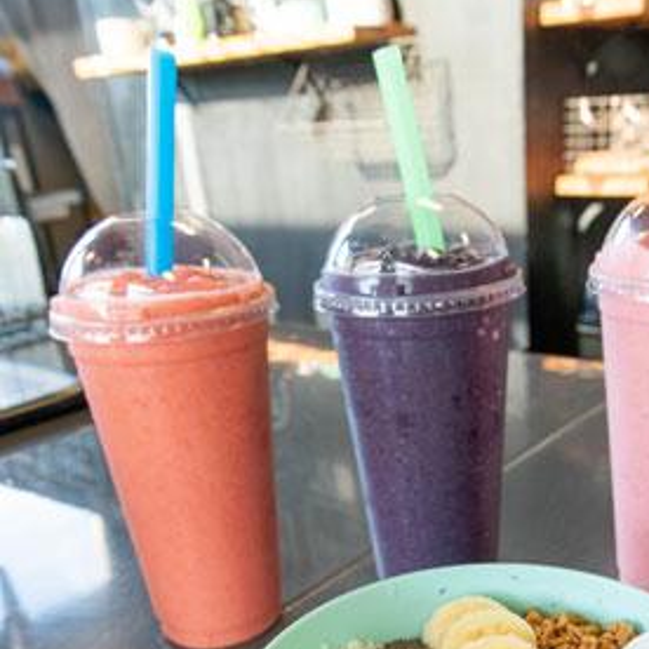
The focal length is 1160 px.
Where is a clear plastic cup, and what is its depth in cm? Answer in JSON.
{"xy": [182, 417], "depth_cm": 51.5}
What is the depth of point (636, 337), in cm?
51.8
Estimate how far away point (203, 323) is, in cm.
49.7
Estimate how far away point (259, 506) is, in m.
0.559
